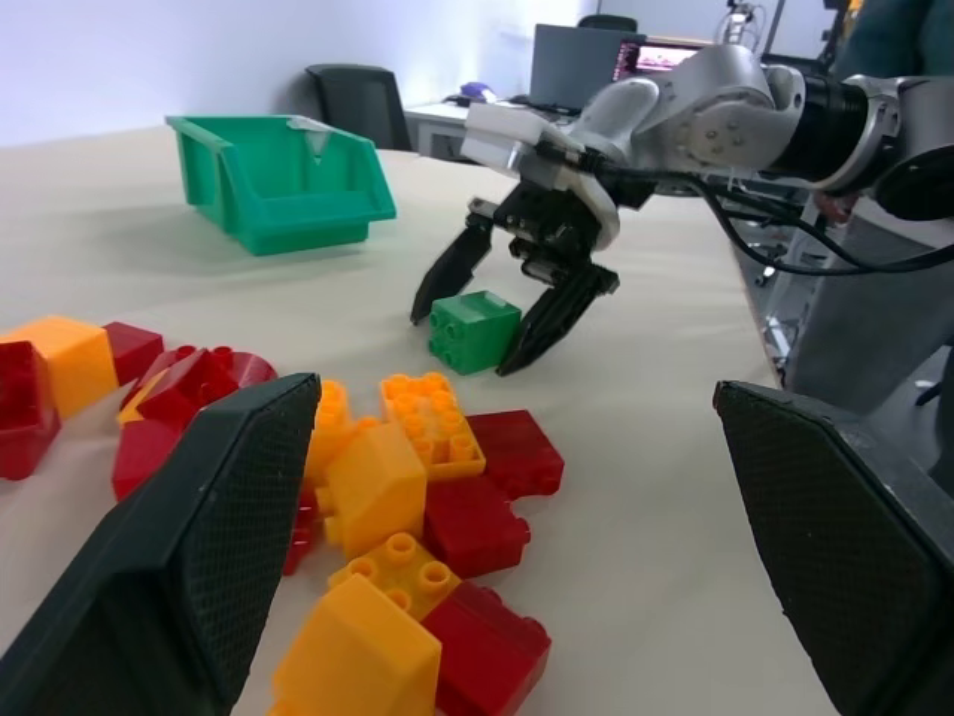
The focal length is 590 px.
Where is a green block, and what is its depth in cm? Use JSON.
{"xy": [474, 324], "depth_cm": 31.3}
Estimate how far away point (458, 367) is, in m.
0.327
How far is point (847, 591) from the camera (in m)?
0.068
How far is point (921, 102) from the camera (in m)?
0.323
